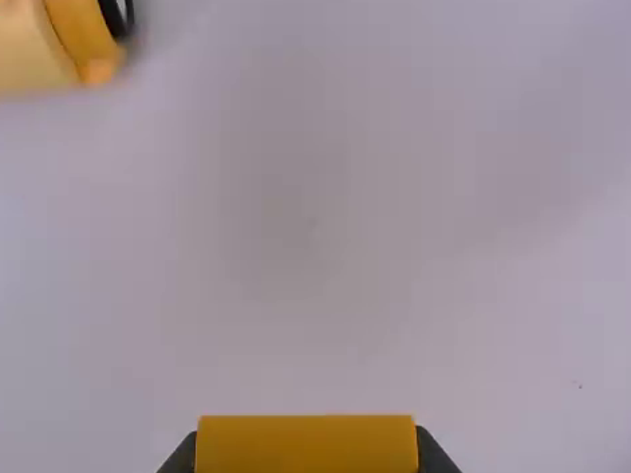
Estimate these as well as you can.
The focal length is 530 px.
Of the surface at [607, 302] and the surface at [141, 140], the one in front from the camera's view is the surface at [141, 140].
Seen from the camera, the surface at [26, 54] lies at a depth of 0.128 m.
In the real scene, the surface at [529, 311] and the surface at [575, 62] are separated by 0.095 m, point to point.
